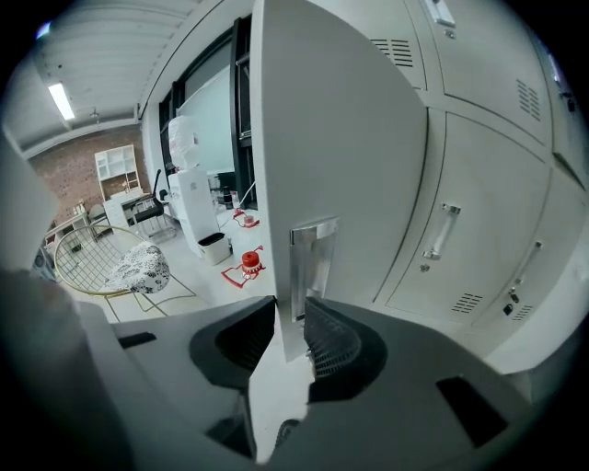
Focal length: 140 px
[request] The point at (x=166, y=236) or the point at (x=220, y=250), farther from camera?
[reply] The point at (x=166, y=236), it's more distant.
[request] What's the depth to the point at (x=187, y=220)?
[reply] It's about 107 cm away.
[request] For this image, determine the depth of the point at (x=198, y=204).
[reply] The depth is 110 cm.
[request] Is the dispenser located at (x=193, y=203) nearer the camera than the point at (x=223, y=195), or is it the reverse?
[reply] The dispenser located at (x=193, y=203) sits closer.
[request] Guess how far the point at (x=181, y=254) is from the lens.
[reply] 133 cm, roughly.
